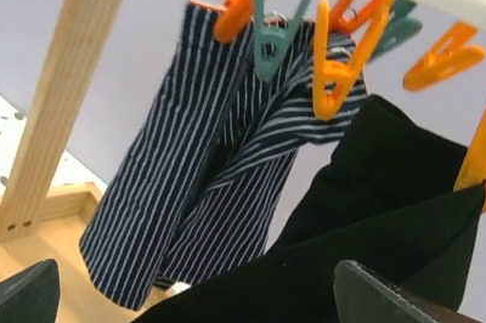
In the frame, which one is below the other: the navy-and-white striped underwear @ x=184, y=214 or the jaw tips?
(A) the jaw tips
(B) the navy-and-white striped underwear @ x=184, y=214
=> A
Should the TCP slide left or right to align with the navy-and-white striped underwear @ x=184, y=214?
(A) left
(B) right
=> A
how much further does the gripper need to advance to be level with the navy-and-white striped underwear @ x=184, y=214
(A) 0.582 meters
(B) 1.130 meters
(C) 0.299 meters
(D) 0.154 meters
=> D
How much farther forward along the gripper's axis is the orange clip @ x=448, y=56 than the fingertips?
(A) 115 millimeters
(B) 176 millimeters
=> B
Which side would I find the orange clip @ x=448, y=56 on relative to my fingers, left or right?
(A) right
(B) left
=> A
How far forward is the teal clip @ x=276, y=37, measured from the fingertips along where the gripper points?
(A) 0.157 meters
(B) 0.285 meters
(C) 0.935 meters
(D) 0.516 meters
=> A
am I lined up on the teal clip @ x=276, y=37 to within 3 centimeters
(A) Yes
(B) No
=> B
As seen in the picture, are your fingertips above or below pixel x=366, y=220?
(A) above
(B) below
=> B
